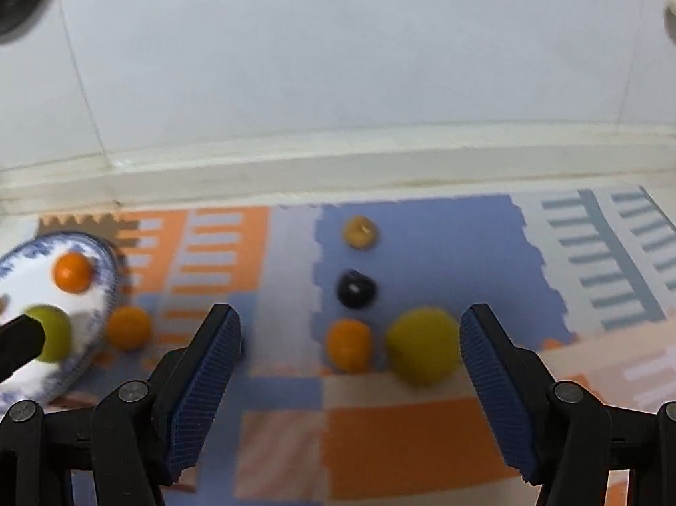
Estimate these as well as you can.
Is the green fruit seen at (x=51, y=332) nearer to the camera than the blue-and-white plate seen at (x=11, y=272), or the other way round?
green fruit
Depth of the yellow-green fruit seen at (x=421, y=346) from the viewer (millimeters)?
227
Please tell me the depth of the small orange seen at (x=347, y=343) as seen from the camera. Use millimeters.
249
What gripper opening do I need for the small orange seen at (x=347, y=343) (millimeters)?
31
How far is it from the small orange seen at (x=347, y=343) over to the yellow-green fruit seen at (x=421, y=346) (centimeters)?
4.9
